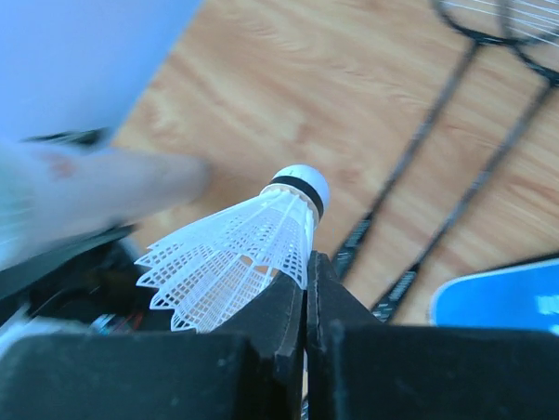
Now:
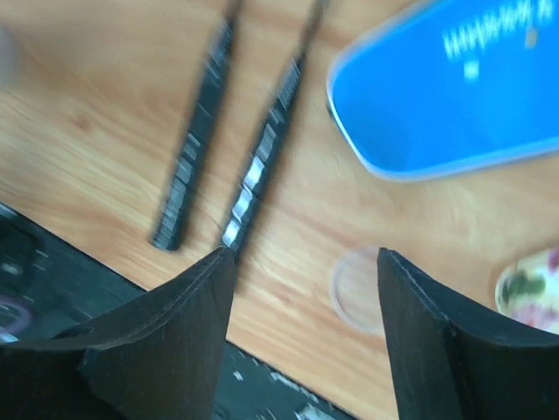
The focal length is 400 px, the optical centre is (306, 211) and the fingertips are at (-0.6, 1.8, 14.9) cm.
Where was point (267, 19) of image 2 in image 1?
[399, 226]
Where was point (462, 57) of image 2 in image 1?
[553, 320]
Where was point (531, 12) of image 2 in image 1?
out of view
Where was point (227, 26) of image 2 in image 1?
[364, 218]
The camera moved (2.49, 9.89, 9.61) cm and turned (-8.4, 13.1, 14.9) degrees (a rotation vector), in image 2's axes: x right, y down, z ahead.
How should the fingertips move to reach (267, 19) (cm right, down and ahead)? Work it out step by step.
Match in image 1: (399, 226)
Lens distortion: small
Corrected for the turn = (399, 226) rotated by (8.4, -13.1, -14.9) degrees = (300, 156)
Parallax in y = 156 - 19 = 137 px
Pixels from centre = 156 - 211 = -55 px
Depth = (focal length * move down - pixels from centre * move ahead) / parallax = (400 * 9.89 - (-55) * 9.61) / 137 = (3956 - (-528.55)) / 137 = 4484.55 / 137 = 32.7 cm
Right of the camera = (x - centre x) * depth / focal length = (267 - 306) * 32.7 / 400 = -3.2 cm
Down from the camera = (y - centre y) * depth / focal length = (19 - 211) * 32.7 / 400 = -15.7 cm
Offset = (right, down, depth) - fingertips = (-3.2, -15.7, 32.7) - (-0.6, 1.8, 14.9) = (-2.6, -17.5, 17.8) cm
Between the fingers? no
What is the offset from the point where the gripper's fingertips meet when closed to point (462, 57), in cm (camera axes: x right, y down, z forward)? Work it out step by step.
Match in image 1: (553, 320)
Lens distortion: small
Corrected for the turn = (553, 320) rotated by (8.4, -13.1, -14.9) degrees = (448, 204)
Parallax in y = 204 - 57 = 147 px
Pixels from centre = 204 - 211 = -7 px
Depth = (focal length * move down - pixels from centre * move ahead) / parallax = (400 * 9.89 - (-7) * 9.61) / 147 = (3956 - (-67.27)) / 147 = 4023.27 / 147 = 27.4 cm
Right of the camera ≈ 10.8 cm
Down from the camera ≈ -10.7 cm
Offset = (right, down, depth) - fingertips = (10.8, -10.7, 27.4) - (-0.6, 1.8, 14.9) = (11.4, -12.5, 12.5) cm
Between the fingers? no
